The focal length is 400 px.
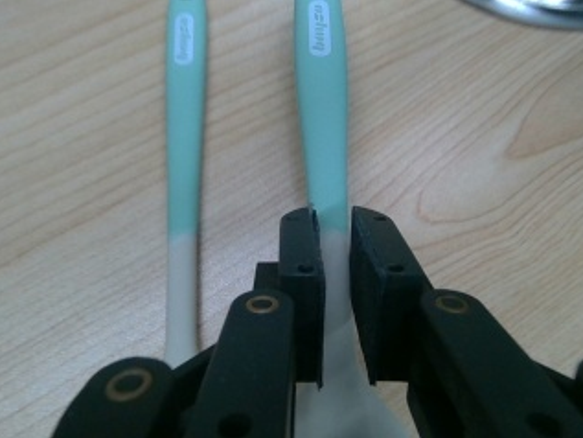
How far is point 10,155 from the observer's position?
0.442 ft

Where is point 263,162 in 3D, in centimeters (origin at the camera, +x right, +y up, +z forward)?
(-1.0, 1.9, 13.8)

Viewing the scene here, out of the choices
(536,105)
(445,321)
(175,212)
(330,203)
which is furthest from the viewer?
(536,105)

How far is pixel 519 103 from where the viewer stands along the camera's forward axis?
15.0 centimetres

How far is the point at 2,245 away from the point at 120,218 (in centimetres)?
3.7

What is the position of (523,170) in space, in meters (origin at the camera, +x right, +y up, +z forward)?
(0.082, 0.017, 0.141)

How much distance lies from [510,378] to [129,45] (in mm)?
161

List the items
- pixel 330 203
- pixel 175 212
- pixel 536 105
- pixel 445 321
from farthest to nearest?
pixel 536 105 > pixel 175 212 > pixel 330 203 > pixel 445 321

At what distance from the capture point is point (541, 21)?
6.35 inches

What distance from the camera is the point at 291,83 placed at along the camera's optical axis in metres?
0.149

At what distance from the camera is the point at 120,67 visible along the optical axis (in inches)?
5.86

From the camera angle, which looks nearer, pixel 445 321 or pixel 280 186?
pixel 445 321

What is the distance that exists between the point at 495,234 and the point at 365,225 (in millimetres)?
65

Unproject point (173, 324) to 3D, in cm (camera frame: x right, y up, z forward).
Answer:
(-3.4, -3.0, 11.4)

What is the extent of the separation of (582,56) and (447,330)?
0.157m

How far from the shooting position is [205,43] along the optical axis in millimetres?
148

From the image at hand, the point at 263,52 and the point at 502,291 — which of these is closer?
the point at 502,291

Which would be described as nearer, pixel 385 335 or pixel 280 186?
pixel 385 335

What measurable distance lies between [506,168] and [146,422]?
0.139m

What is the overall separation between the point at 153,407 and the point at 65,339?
0.082 meters

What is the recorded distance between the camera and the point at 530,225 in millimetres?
134

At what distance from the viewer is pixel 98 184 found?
0.133 meters

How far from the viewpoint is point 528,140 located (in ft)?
0.476
